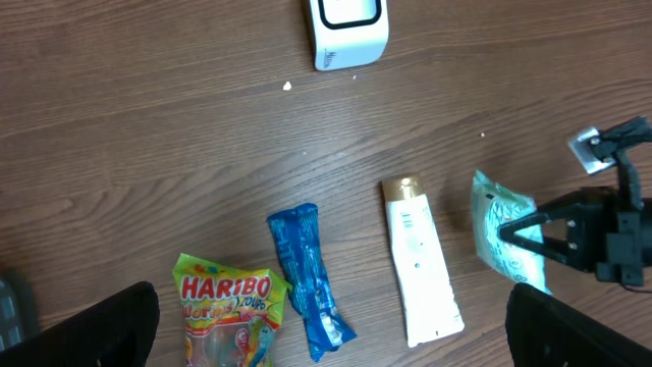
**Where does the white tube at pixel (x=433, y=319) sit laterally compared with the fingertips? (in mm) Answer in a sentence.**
Relative to the jaws, the side-to-side position of the white tube at pixel (x=433, y=319) is 133 mm right.

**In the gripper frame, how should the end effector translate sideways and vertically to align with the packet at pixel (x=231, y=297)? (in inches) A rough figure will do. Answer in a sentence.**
In the tool frame, pointing the fingers straight at the packet at pixel (x=231, y=297) calls for a shift of 4 in left and 8 in down.

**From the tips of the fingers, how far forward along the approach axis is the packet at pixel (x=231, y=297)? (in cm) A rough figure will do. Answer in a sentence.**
The fingertips would come level with the packet at pixel (x=231, y=297) after a forward move of 20 cm.

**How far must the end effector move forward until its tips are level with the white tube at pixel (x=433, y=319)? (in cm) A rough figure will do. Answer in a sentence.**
Looking down the gripper's axis, the fingertips are behind the white tube at pixel (x=433, y=319) by 23 cm.

